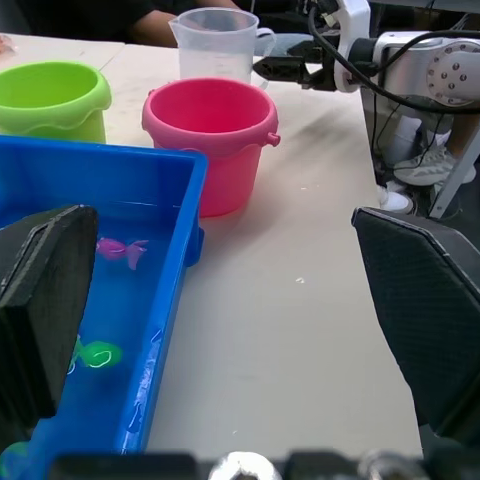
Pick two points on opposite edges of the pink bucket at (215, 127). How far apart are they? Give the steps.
Actual size ≈ 12.1 cm
Opposite edges: (185, 80), (253, 184)
Size in pixels = √((253 - 185)² + (184 - 80)²) = 124 px
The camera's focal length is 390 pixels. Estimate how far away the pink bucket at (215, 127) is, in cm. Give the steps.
Distance from the camera = focal length × actual size / size in pixels = 390 × 12.1 / 124 = 38.1 cm
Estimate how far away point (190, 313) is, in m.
0.285
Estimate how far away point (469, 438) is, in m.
0.063
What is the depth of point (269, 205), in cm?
38.6
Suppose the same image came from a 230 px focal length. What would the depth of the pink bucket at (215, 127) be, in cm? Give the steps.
Distance from the camera = focal length × actual size / size in pixels = 230 × 12.1 / 124 = 22.4 cm
